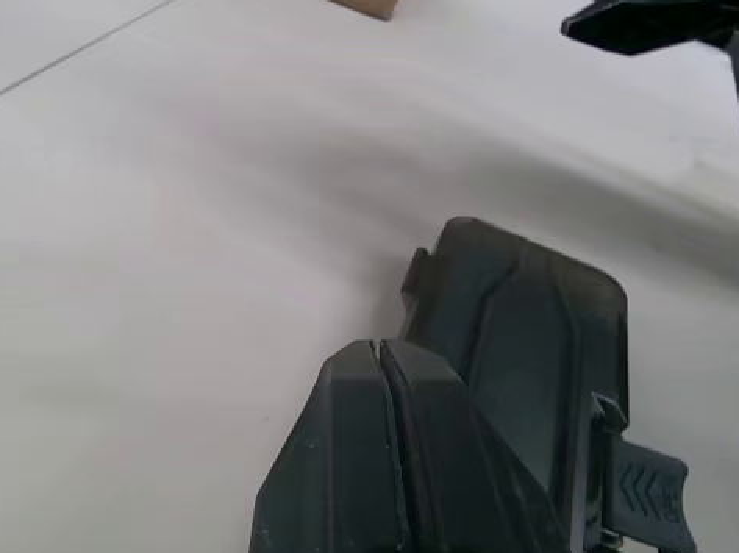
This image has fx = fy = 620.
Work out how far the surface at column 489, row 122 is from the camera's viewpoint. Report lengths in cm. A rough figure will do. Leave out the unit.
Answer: 37
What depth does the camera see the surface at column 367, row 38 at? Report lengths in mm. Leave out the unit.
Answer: 407
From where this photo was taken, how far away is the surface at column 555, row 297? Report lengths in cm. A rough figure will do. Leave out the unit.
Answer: 24
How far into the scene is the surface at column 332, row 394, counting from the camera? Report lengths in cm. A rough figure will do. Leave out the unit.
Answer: 7
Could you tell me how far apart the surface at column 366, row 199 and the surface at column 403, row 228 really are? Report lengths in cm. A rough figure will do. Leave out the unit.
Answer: 2
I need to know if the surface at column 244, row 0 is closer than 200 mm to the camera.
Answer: no
